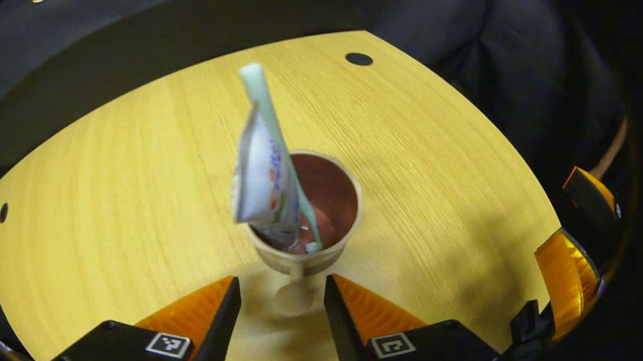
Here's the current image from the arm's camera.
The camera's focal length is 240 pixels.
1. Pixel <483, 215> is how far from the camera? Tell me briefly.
24.5 centimetres, roughly.
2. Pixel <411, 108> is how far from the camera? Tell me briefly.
31.7 centimetres, roughly.
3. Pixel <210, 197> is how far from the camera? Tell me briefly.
22.4 centimetres, roughly.
